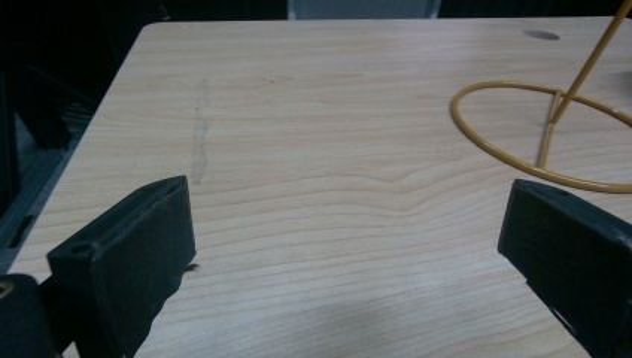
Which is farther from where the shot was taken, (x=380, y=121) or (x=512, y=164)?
(x=380, y=121)

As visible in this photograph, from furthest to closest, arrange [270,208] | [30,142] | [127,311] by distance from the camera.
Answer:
[30,142]
[270,208]
[127,311]

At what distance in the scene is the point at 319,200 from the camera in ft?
0.627

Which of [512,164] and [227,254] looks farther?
[512,164]

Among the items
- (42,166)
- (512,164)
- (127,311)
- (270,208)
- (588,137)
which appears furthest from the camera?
(42,166)

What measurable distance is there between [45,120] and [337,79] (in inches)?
46.58

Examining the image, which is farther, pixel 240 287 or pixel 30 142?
pixel 30 142

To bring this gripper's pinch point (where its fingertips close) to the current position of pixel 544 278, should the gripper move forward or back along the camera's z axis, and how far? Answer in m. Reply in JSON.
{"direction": "back", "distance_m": 0.037}

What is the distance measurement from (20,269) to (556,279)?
0.206 m

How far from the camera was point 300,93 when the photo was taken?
0.967 ft

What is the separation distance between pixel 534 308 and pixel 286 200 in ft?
0.433

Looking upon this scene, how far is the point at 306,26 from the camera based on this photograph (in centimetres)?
45.0

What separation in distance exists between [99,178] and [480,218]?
23.0 centimetres

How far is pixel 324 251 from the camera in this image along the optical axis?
0.536 feet

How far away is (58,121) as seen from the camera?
1.100 m

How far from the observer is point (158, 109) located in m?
0.263

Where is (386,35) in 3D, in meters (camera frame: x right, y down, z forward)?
(0.095, -0.195, 0.435)

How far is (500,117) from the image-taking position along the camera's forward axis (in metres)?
0.278

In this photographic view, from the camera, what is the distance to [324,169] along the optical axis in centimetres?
21.3

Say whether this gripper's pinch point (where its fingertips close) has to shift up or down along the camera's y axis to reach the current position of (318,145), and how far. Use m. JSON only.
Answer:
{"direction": "up", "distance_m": 0.032}

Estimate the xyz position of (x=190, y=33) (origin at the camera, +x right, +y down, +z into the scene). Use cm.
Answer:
(-16.0, -18.5, 40.8)

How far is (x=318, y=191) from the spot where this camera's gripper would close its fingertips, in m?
0.084

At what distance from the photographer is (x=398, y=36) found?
1.424 feet

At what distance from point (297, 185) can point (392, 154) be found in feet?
0.247

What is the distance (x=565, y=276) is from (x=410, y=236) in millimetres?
102

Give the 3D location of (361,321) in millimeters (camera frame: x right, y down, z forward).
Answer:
(19, 60, 136)

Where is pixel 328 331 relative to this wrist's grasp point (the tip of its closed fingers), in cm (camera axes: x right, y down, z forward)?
(-0.4, 5.5, 1.9)
